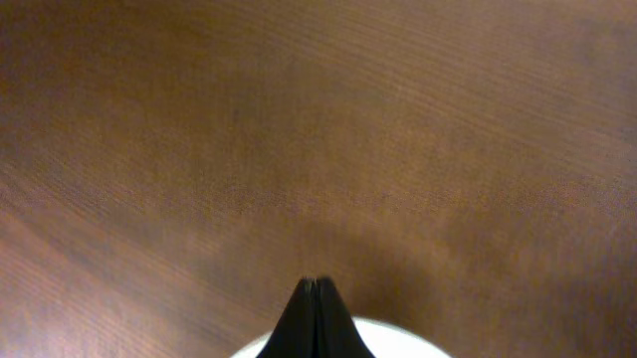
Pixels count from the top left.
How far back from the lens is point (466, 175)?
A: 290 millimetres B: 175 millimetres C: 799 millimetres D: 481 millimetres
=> B
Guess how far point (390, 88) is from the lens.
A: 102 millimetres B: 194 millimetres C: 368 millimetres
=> B
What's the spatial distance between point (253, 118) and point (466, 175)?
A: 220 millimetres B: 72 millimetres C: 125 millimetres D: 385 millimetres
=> C
